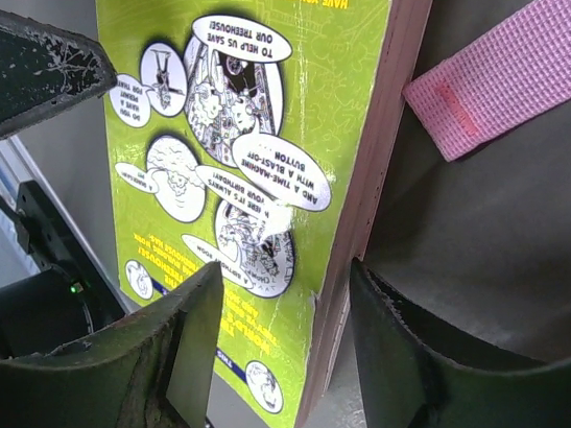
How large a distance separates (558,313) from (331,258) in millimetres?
67

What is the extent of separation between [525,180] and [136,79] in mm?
140

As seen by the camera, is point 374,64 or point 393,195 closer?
point 374,64

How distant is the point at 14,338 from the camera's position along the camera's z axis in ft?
0.857

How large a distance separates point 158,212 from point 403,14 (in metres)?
0.127

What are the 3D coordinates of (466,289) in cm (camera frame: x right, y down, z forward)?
(5.8, 2.4, 13.0)

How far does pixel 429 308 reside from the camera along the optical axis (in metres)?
0.141

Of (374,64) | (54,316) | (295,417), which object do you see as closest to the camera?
(374,64)

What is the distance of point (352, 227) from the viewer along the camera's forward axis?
129 millimetres

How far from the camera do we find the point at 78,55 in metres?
0.108

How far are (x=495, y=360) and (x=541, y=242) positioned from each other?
0.063 m

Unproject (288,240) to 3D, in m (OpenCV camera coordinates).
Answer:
(0.001, 0.009, 0.135)

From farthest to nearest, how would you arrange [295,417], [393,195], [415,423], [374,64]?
1. [295,417]
2. [393,195]
3. [374,64]
4. [415,423]

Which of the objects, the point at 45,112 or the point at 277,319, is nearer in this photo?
the point at 45,112

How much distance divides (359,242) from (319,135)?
0.044 metres

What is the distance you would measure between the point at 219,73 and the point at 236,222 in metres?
0.051

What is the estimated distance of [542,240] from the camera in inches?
4.40

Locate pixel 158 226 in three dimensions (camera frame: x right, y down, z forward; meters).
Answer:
(-0.057, 0.005, 0.183)

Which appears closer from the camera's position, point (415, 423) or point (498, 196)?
point (415, 423)

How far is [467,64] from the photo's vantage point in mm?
108

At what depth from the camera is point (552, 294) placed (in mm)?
114

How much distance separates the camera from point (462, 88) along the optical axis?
11.1cm

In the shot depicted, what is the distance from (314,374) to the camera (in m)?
0.156
